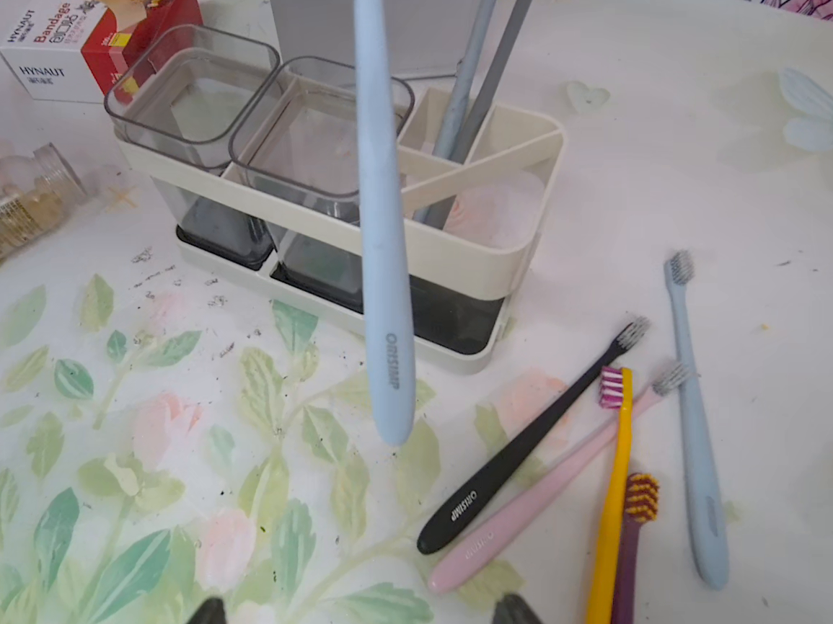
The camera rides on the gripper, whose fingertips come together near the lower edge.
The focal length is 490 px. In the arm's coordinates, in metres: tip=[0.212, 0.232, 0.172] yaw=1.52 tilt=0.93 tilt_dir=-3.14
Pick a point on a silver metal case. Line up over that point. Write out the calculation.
Silver metal case: pixel (431, 0)
Spot straight below the gripper: (387, 608)
Error right in the picture: about 0.042 m
Error up in the picture: about 0.375 m
Picture right, in the arm's axes = (cos(yaw), sin(yaw)) = (cos(1.52), sin(1.52)) = (0.051, 0.999)
Picture up, in the arm's axes = (-sin(yaw), cos(yaw)) = (-0.999, 0.051)
Move = error right * picture right + error up * picture up = 0.042 * (0.051, 0.999) + 0.375 * (-0.999, 0.051) = (-0.372, 0.061) m
New position = tip + move = (0.212, 0.232) + (-0.372, 0.061) = (-0.160, 0.293) m
Length of the move = sqrt((-0.372)^2 + 0.061^2) = 0.377 m
Lined up before the move (within 0.02 m)? 0.377 >= 0.02, so no
